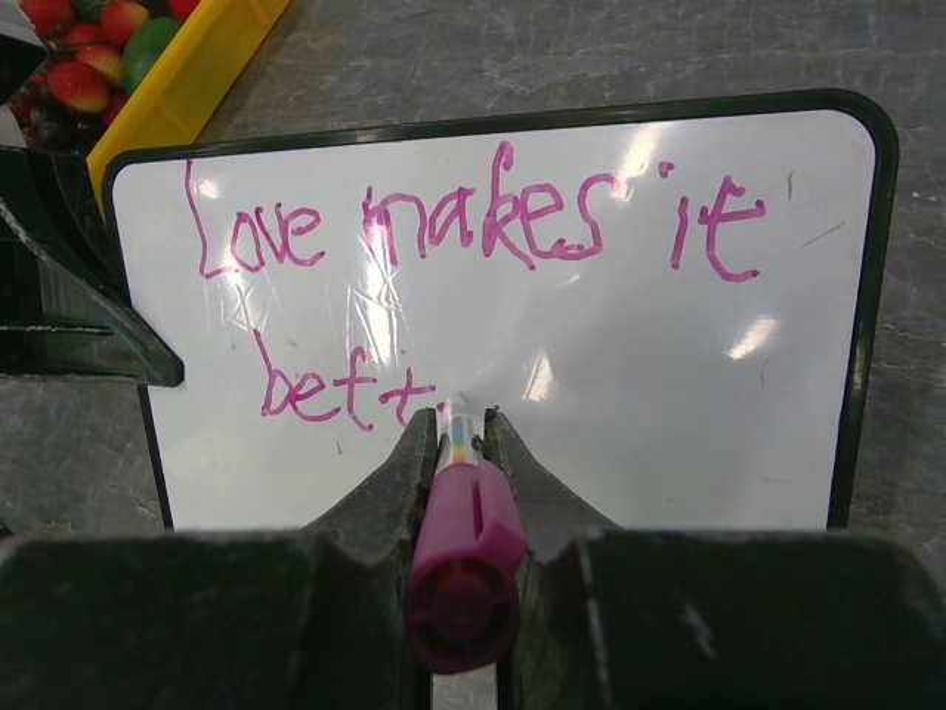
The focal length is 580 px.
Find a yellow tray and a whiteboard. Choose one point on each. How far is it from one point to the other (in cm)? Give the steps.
Yellow tray: at (212, 48), depth: about 46.1 cm
Whiteboard: at (628, 277), depth: about 19.0 cm
Offset in the image plane: about 34.3 cm
Depth offset = 46.1 - 19.0 = 27.1 cm
Distance = sqrt(offset in the image plane^2 + depth offset^2) = sqrt(34.3^2 + 27.1^2) = 43.7 cm
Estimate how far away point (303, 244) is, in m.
0.228
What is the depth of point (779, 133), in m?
0.168
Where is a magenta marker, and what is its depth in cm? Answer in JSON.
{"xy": [461, 595], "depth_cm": 7.0}
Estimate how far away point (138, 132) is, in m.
0.432
